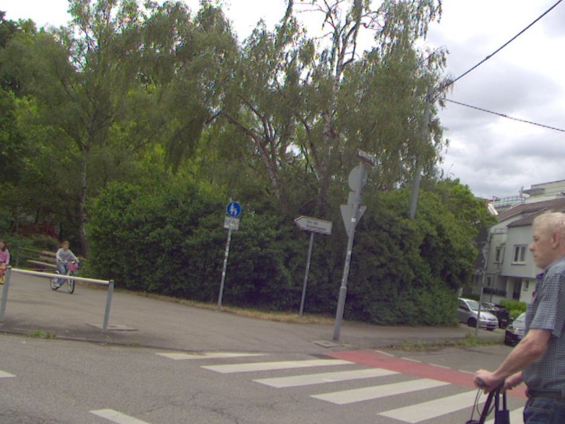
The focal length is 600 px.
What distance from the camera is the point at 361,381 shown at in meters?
9.57

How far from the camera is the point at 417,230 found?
21706mm

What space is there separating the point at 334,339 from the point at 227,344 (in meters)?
3.69

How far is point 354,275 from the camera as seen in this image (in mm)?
19858

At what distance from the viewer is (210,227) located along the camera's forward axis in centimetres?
1892

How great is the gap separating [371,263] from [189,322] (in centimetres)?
838

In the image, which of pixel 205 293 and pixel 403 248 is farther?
pixel 403 248

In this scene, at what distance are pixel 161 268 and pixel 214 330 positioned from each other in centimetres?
734

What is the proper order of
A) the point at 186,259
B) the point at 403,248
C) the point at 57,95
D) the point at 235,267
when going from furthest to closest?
the point at 57,95
the point at 403,248
the point at 186,259
the point at 235,267

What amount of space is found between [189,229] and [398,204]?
9.66 metres

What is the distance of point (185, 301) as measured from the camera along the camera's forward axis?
1842cm

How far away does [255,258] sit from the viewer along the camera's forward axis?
1783 cm

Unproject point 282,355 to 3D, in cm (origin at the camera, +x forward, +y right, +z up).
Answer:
(1136, 1, -264)

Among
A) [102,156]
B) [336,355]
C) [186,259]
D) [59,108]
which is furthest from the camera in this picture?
[59,108]

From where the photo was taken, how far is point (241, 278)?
724 inches

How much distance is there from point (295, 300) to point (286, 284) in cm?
119

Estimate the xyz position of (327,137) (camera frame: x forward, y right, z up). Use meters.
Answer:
(21.14, 1.57, 2.45)

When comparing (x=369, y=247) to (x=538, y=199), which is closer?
(x=369, y=247)

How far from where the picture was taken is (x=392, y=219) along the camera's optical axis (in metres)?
21.1

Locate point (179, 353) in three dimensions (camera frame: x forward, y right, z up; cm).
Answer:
(1002, -171, -227)

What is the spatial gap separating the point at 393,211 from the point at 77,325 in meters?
15.7

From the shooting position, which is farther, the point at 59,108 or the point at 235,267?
the point at 59,108

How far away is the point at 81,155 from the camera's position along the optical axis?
3531 cm
